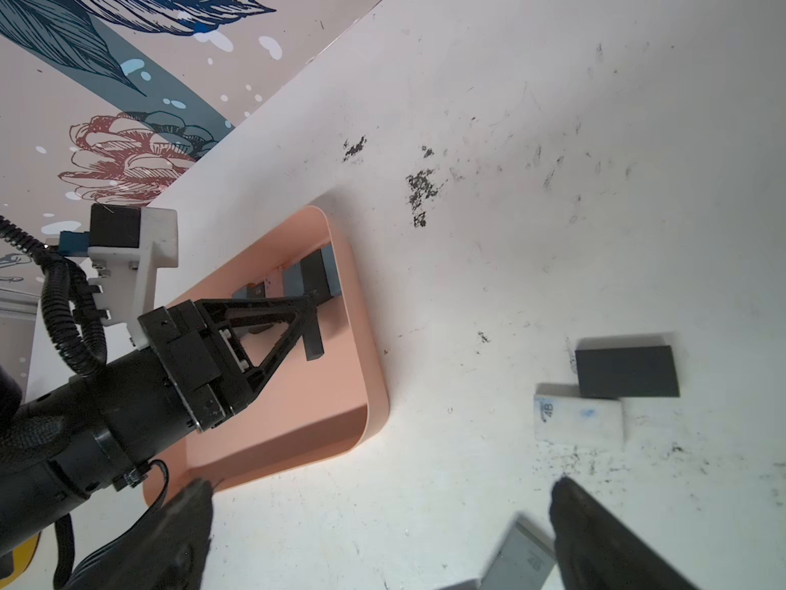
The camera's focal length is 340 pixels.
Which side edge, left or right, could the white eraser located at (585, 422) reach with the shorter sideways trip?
right
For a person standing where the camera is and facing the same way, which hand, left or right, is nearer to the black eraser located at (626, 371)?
right
